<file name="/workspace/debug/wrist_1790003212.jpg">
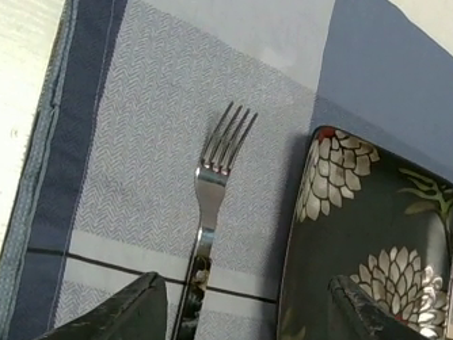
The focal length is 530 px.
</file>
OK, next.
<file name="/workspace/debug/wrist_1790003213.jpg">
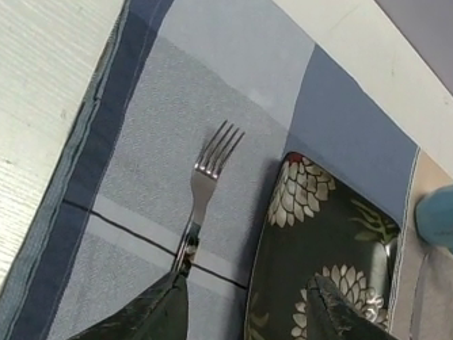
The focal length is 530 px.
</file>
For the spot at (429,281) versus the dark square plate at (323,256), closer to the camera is the dark square plate at (323,256).
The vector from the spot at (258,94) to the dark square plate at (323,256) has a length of 16.6 cm.
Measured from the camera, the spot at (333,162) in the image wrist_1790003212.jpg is 39.6 cm away.
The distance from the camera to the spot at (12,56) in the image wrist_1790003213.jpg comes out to 36.5 cm.
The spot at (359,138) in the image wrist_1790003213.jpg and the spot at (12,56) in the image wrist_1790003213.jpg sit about 36.5 cm from each other.
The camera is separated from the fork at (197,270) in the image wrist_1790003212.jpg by 32.9 cm.
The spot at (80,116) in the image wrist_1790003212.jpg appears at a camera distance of 30.4 cm.
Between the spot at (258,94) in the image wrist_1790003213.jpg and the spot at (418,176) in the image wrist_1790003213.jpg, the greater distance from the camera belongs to the spot at (418,176) in the image wrist_1790003213.jpg.
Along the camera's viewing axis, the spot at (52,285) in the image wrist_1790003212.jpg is 28.6 cm out.
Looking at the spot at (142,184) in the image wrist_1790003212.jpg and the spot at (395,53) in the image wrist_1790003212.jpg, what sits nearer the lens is the spot at (142,184) in the image wrist_1790003212.jpg.
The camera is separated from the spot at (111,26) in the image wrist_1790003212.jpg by 32.1 cm.
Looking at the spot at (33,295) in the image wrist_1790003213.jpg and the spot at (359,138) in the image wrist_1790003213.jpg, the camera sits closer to the spot at (33,295) in the image wrist_1790003213.jpg.
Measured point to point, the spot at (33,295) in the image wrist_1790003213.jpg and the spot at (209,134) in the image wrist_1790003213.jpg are 19.1 cm apart.
